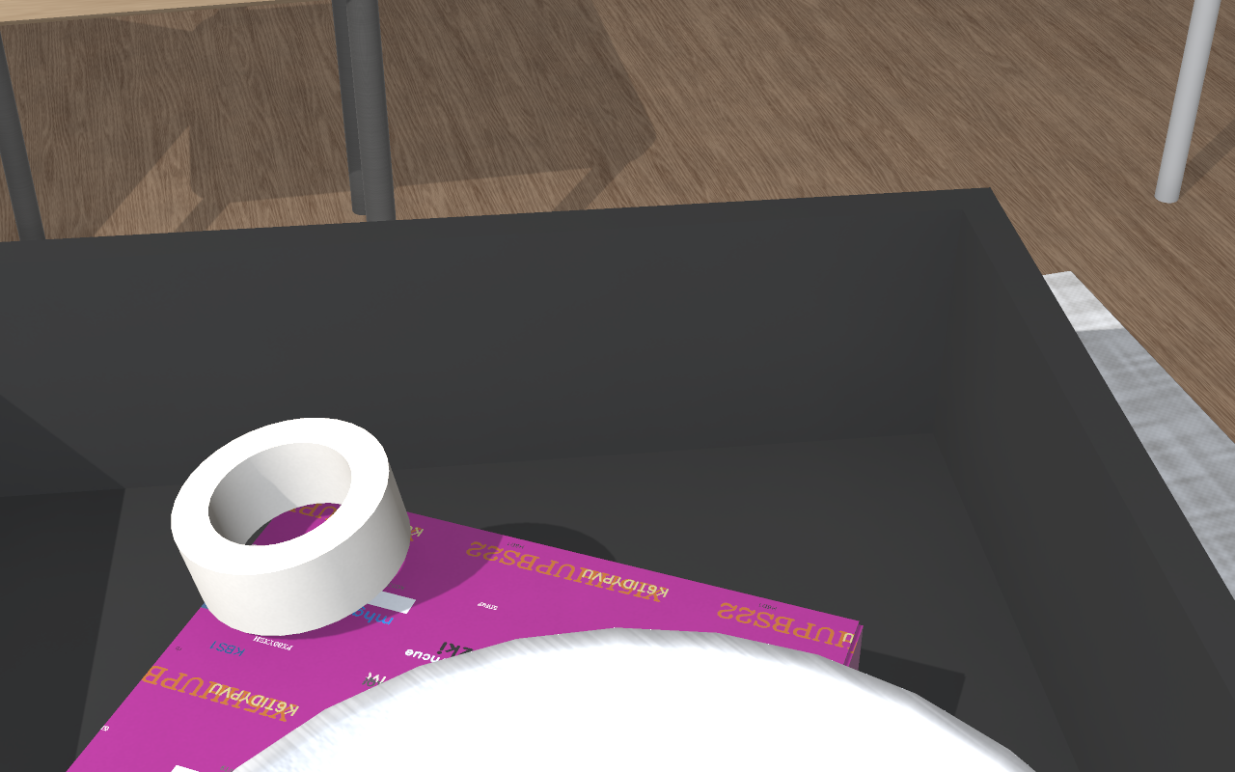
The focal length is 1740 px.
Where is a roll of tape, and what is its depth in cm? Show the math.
Location: (307, 564)
Edges: (191, 575), (394, 478)
Apparent size = sqrt((394 - 191)**2 + (575 - 478)**2) = 225 px
True size ~ 4.7 cm
Distance from the camera = focal length * true size / apparent size = 1740 * 4.7 / 225 = 36.3 cm
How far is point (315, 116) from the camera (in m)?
2.269
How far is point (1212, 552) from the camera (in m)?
0.452
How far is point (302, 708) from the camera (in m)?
0.358
